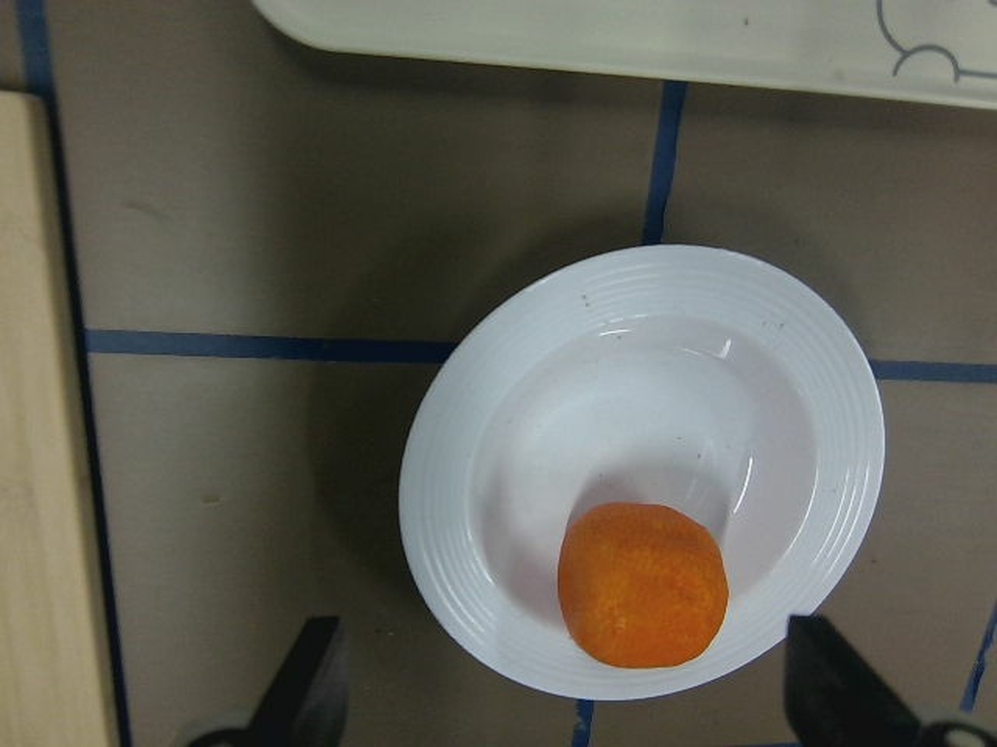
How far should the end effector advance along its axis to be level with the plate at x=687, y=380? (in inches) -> 7 inches
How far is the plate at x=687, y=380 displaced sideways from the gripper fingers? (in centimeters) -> Right 7 centimeters
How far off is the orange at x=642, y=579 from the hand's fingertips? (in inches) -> 6 inches
